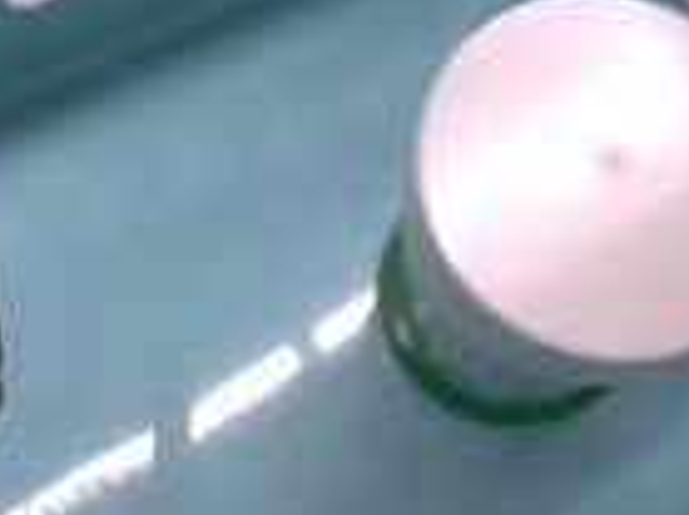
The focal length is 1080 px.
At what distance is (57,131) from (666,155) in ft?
0.31

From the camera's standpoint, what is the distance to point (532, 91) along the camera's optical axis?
0.352ft

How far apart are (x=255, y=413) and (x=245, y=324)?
0.01 m

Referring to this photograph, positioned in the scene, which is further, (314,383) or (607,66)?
(314,383)

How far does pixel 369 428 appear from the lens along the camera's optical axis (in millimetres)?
153

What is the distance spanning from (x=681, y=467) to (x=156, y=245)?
0.271ft

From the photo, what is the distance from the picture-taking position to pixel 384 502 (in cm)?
15.0

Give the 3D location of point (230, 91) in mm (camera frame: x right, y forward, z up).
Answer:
(-17, 165, 25)

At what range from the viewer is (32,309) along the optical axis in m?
0.16

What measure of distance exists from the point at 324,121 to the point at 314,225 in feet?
0.05

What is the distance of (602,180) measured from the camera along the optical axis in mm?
105

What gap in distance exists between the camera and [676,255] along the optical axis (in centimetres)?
10.3

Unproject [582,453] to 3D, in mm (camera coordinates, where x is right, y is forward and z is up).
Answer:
(34, 152, -28)

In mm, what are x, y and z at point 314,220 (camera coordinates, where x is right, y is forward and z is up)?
(-4, 160, 5)

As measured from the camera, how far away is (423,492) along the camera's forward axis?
151 mm

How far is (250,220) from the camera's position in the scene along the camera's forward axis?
0.526 ft

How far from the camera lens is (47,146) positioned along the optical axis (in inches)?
6.41

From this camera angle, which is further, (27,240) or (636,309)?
(27,240)

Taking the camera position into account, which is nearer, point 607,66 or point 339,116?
point 607,66

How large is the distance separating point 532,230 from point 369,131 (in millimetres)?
64
